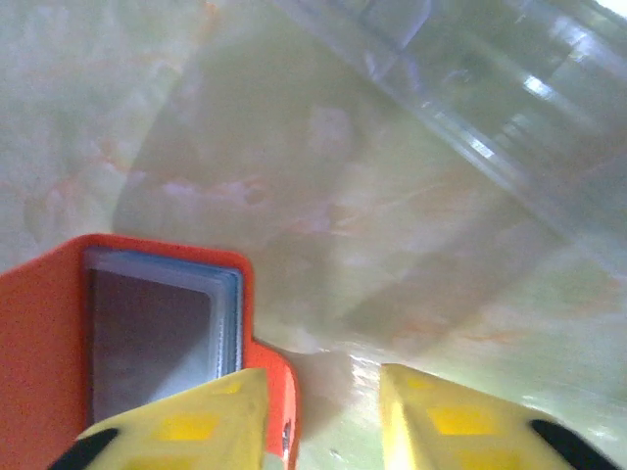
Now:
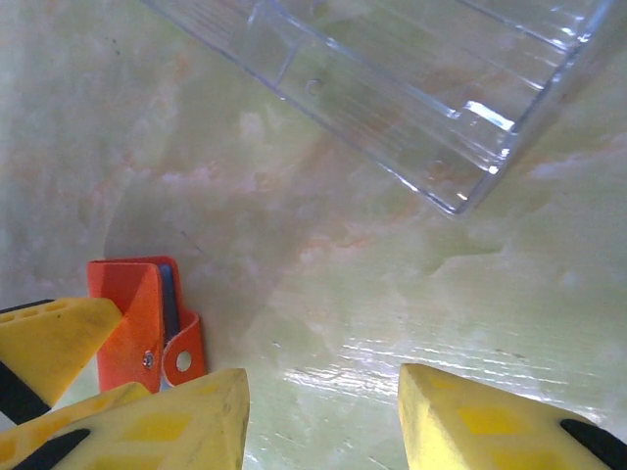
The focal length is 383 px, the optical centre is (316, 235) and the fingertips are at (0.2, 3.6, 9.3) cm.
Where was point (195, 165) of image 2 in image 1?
[222, 178]
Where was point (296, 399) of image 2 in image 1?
out of view
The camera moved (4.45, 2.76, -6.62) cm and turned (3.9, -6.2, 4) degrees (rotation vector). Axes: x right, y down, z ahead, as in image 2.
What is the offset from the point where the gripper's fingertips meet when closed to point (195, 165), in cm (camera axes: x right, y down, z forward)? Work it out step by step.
Same point in image 1: (222, 178)
Lens distortion: small
Without the rotation = (222, 178) rotated by (-3.9, 6.2, -4) degrees = (263, 210)
Shift in x = 263 - 195 = 68 px
Pixels from centre = 263 - 316 = -53 px
Depth = (focal length * move right - pixels from centre * move ahead) / shift = (383 * 4.45 - (-53) * (-6.62)) / 68 = (1704.35 - 350.86) / 68 = 1353.49 / 68 = 19.9 cm
Right of the camera = (x - centre x) * depth / focal length = (195 - 316) * 19.9 / 383 = -6.3 cm
Down from the camera = (y - centre y) * depth / focal length = (165 - 235) * 19.9 / 383 = -3.6 cm
Offset = (right, down, depth) - fingertips = (-6.3, -3.6, 19.9) - (0.2, 3.6, 9.3) = (-6.5, -7.2, 10.6) cm
Between the fingers? no
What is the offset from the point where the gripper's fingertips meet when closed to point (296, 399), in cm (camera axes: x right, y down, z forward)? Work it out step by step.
Same point in image 1: out of view, so can't triangulate
Depth by eye ~ 18.3 cm
Right of the camera = (x - centre x) * depth / focal length = (296 - 316) * 18.3 / 383 = -1.0 cm
Down from the camera = (y - centre y) * depth / focal length = (399 - 235) * 18.3 / 383 = 7.8 cm
Offset = (right, down, depth) - fingertips = (-1.0, 7.8, 18.3) - (0.2, 3.6, 9.3) = (-1.2, 4.2, 9.0) cm
Between the fingers? no
